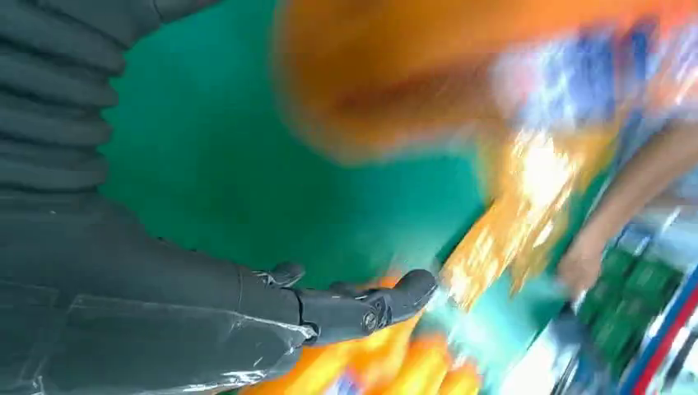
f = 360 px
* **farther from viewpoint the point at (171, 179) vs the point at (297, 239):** point at (297, 239)
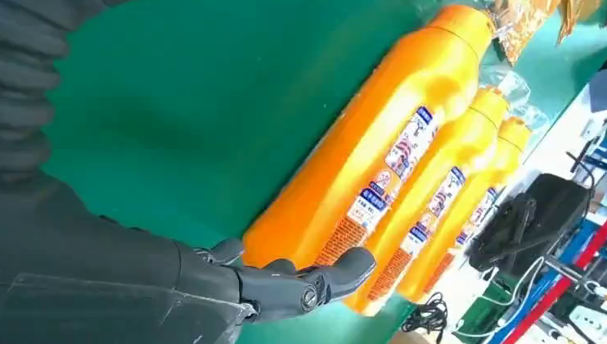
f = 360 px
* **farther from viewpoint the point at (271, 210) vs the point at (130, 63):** point at (271, 210)
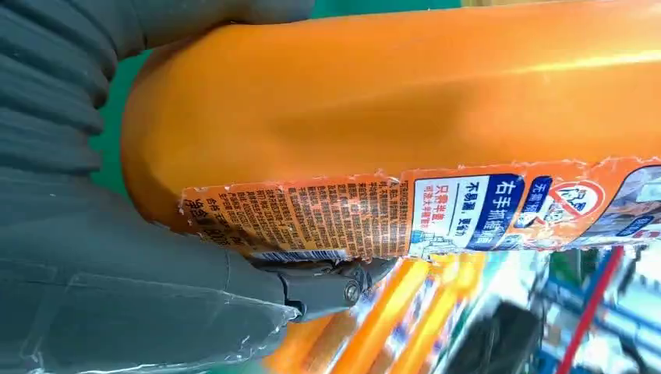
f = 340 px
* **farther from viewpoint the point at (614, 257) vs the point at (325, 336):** point at (614, 257)
